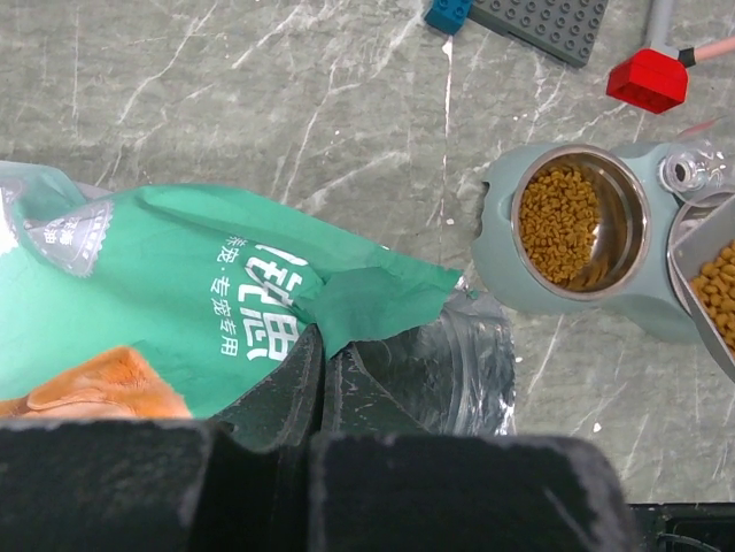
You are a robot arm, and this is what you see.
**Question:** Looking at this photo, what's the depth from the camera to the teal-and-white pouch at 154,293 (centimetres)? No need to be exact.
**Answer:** 21cm.

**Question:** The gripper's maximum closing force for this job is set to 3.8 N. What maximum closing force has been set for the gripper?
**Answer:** The maximum closing force is set to 3.8 N.

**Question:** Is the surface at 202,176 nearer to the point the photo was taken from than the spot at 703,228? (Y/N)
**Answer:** N.

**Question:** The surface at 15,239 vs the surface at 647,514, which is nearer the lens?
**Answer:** The surface at 15,239.

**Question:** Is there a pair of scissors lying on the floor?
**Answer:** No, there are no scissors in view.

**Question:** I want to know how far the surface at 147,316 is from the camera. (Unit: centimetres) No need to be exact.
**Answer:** 21cm.

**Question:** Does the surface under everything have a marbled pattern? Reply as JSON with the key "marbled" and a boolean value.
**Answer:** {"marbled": true}

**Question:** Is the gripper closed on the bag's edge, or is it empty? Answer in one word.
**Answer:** Closed

